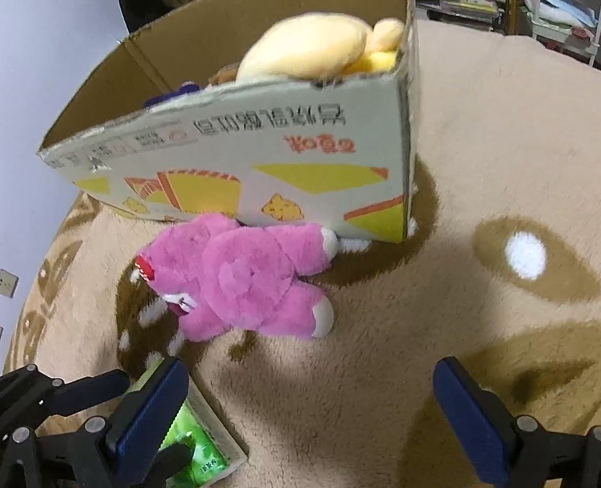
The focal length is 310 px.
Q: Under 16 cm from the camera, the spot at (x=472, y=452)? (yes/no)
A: Yes.
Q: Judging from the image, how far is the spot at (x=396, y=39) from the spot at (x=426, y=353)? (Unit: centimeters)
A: 13.9 cm.
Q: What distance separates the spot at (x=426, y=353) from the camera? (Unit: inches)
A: 5.3 in.
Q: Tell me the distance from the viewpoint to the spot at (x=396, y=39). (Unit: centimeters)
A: 8.8 cm.
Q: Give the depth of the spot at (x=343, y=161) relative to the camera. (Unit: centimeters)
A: 11.1 cm.
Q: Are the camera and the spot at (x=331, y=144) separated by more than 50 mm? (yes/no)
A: Yes.
